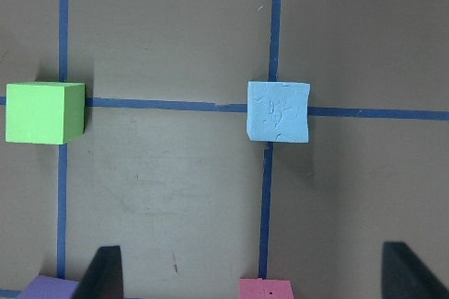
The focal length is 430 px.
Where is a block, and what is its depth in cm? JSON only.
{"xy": [44, 109], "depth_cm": 43.6}
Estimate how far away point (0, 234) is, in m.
0.512
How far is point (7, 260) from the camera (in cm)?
51.4
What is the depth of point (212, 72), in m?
0.491
